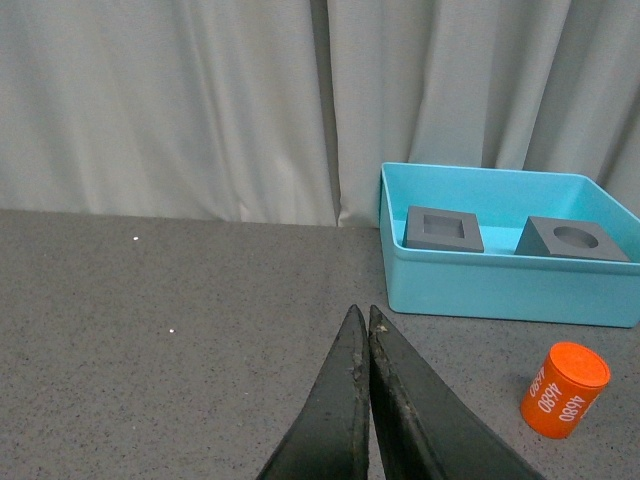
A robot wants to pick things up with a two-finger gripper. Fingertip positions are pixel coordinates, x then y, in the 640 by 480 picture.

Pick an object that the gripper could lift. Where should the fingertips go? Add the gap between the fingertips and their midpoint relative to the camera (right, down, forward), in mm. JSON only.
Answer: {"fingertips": [[528, 362], [609, 410]], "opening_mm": 67, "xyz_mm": [218, 123, 350]}

